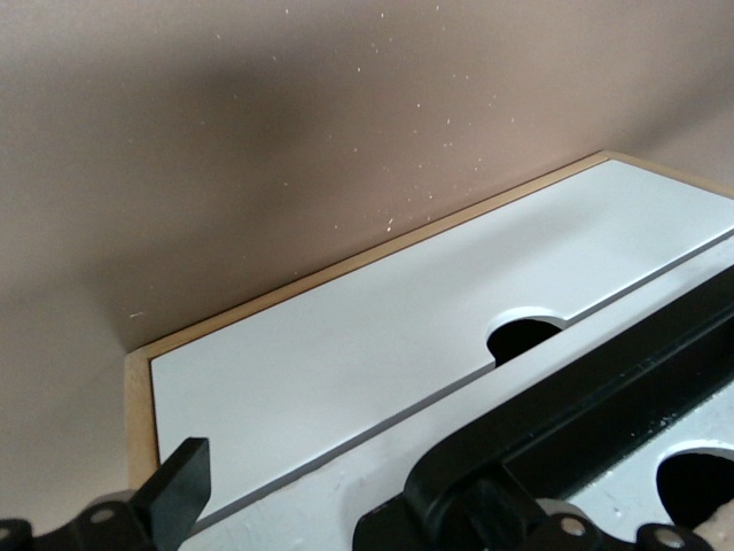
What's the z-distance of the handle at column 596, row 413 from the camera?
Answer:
5.7 in.
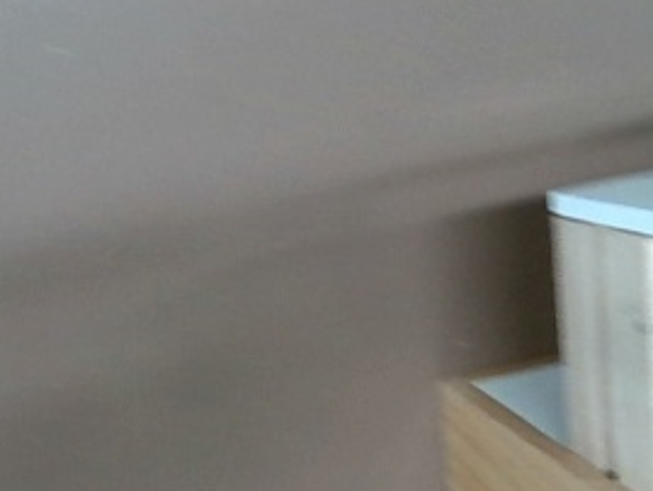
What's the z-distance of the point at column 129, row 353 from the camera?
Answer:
18.9 in.
